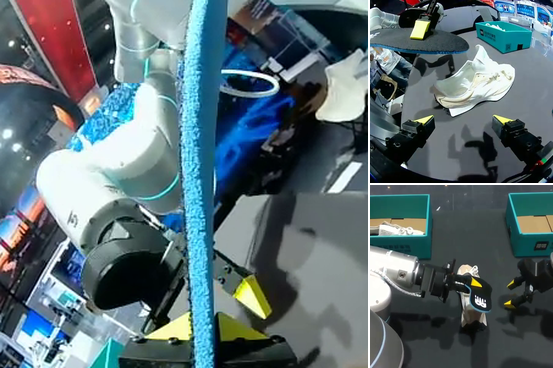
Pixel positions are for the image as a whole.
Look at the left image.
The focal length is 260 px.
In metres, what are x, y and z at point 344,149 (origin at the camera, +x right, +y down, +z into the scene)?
(1.379, -0.344, 1.949)

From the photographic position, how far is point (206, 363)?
0.064 m

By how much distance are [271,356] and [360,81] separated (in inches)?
77.74

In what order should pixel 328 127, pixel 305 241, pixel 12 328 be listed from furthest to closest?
1. pixel 12 328
2. pixel 328 127
3. pixel 305 241

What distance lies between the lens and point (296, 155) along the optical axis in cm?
276.8

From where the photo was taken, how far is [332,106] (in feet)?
5.388

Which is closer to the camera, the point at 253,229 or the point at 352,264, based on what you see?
the point at 352,264

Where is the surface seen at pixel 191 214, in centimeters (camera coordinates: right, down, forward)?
(0.2, 0.8, 6.9)

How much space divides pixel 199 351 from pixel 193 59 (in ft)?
0.276

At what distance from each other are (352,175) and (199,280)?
1979 millimetres

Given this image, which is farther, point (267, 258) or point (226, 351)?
point (267, 258)

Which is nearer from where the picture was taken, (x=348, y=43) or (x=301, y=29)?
(x=348, y=43)

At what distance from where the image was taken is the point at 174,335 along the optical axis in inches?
3.35

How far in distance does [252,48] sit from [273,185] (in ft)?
10.982

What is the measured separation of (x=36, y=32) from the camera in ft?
11.263

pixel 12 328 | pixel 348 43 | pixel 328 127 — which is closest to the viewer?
pixel 348 43

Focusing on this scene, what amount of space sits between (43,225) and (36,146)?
197.8 cm

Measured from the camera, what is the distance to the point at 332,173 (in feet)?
6.159

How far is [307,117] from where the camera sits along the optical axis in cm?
330.0

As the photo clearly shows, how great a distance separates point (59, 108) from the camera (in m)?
5.556

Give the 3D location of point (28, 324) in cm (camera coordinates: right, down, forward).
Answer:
(-377.2, 303.8, 458.4)

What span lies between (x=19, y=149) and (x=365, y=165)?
661.1 cm

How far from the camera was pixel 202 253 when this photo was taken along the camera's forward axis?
0.069 metres
